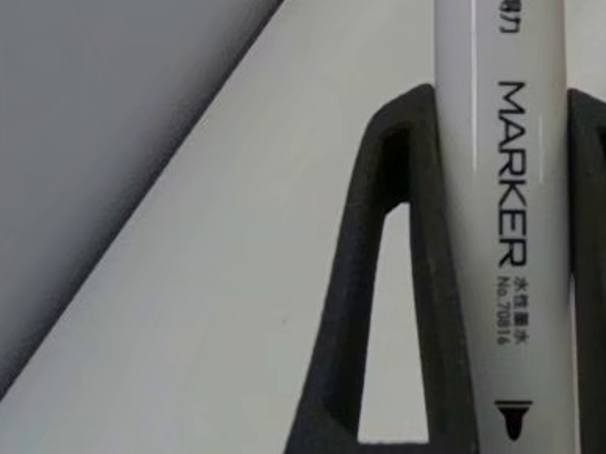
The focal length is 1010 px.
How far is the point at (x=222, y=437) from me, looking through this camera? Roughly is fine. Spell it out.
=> twenty centimetres
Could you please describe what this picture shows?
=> A close-up view shows a white pen-shaped item with black printing held between the black fingers of a gripper, against a plain pale surface with a grey area at the upper left.
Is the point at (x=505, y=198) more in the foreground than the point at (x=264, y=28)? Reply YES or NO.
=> YES
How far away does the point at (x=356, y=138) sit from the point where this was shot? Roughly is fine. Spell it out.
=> twenty-four centimetres
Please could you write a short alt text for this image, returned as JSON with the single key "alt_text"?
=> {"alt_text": "White marker with black lettering held between black gripper fingers over a pale surface"}
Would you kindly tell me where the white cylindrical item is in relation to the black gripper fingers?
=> It is between the two black gripper fingers.
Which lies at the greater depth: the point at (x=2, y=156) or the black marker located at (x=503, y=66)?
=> the point at (x=2, y=156)
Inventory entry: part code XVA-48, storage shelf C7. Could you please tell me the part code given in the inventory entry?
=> XVA-48
